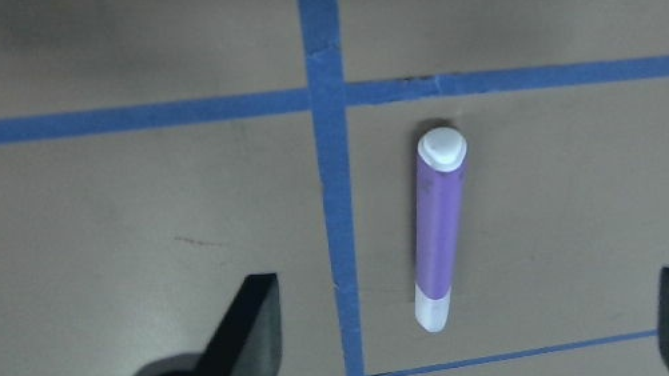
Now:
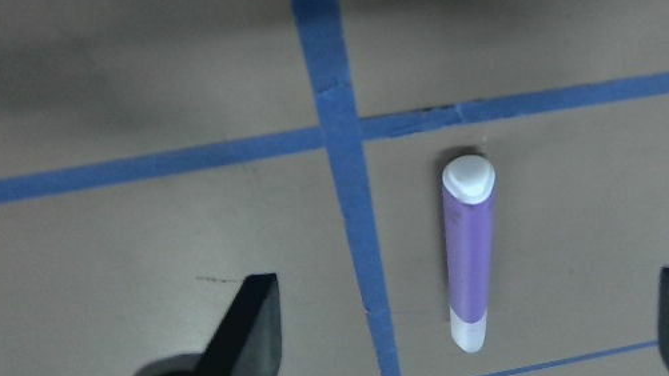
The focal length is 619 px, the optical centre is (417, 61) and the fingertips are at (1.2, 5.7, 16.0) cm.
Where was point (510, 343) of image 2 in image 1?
[470, 329]
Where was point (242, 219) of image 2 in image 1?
[225, 178]
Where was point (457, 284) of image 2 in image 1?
[424, 257]
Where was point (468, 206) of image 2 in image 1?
[440, 174]
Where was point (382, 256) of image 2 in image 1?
[355, 227]
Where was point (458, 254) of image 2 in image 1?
[428, 223]
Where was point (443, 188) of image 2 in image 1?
[418, 157]
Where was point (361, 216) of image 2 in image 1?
[338, 183]
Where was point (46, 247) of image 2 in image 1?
[35, 195]
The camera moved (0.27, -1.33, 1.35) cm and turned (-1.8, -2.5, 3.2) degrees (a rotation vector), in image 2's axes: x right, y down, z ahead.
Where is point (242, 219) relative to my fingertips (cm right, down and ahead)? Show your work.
Same point in image 1: (225, 178)
Lens distortion: small
Without the rotation = (225, 178) rotated by (1.8, 2.5, -3.2) degrees = (261, 166)
Parallax in y = 166 - 219 = -53 px
Pixels from centre = 166 - 61 = 105 px
Depth = (focal length · move down - pixels from centre · move ahead) / parallax = (619 · (-1.33) - 105 · 1.35) / (-53) = (-823.27 - 141.75) / (-53) = -965.02 / (-53) = 18.2 cm
Right of the camera = (x - centre x) · depth / focal length = (242 - 417) · 18.2 / 619 = -5.1 cm
Down from the camera = (y - centre y) · depth / focal length = (219 - 61) · 18.2 / 619 = 4.6 cm
From the fingertips = (right, down, depth) - fingertips = (-5.1, 4.6, 18.2) - (1.2, 5.7, 16.0) = (-6.3, -1.1, 2.2) cm
Would closing now pinch that exact spot? no
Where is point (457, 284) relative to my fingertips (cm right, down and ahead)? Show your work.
Same point in image 1: (424, 257)
Lens distortion: small
Without the rotation = (424, 257) rotated by (1.8, 2.5, -3.2) degrees = (461, 235)
Parallax in y = 235 - 284 = -49 px
Pixels from centre = 235 - 61 = 174 px
Depth = (focal length · move down - pixels from centre · move ahead) / parallax = (619 · (-1.33) - 174 · 1.35) / (-49) = (-823.27 - 234.9) / (-49) = -1058.17 / (-49) = 21.6 cm
Right of the camera = (x - centre x) · depth / focal length = (457 - 417) · 21.6 / 619 = 1.4 cm
Down from the camera = (y - centre y) · depth / focal length = (284 - 61) · 21.6 / 619 = 7.8 cm
From the fingertips = (right, down, depth) - fingertips = (1.4, 7.8, 21.6) - (1.2, 5.7, 16.0) = (0.2, 2.1, 5.6) cm
Would closing now pinch that exact spot? no
